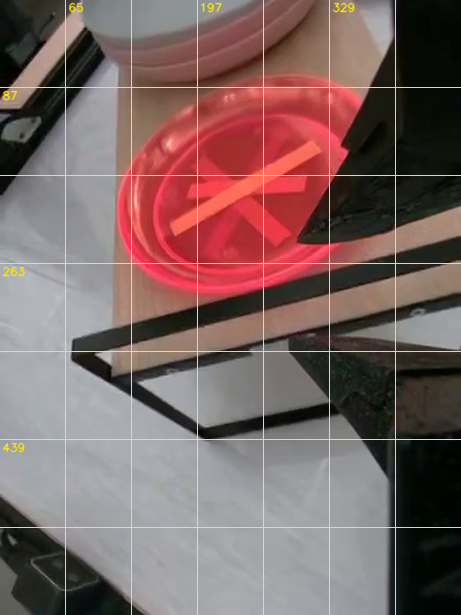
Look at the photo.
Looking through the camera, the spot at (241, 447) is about 32.9 centimeters away.
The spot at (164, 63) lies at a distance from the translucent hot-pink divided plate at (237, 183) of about 12.1 centimeters.
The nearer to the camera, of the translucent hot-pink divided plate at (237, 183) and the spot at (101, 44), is the translucent hot-pink divided plate at (237, 183).
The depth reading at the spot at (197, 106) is 28.3 centimeters.
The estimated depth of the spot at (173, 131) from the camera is 28.3 centimeters.
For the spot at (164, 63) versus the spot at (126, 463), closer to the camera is the spot at (164, 63).
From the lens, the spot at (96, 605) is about 30.2 centimeters away.
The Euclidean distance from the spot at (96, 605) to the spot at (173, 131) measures 35.3 centimeters.
